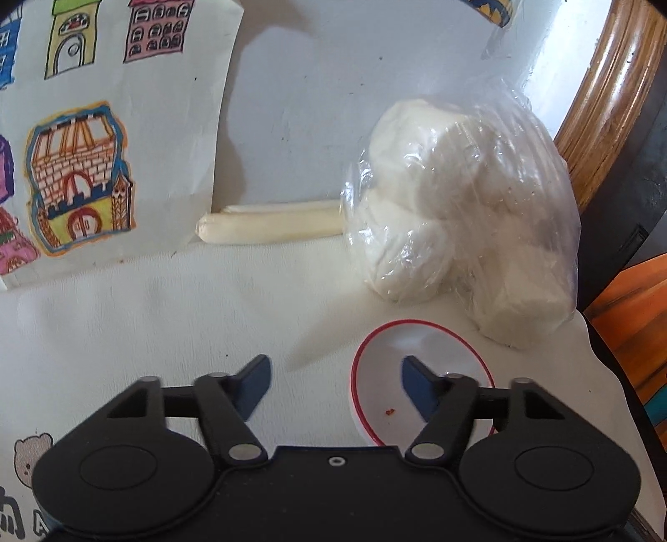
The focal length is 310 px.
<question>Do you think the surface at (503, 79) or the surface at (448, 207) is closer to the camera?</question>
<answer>The surface at (448, 207).</answer>
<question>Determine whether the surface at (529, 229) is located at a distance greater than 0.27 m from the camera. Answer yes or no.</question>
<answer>No.</answer>
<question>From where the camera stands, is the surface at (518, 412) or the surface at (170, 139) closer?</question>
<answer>The surface at (518, 412).</answer>
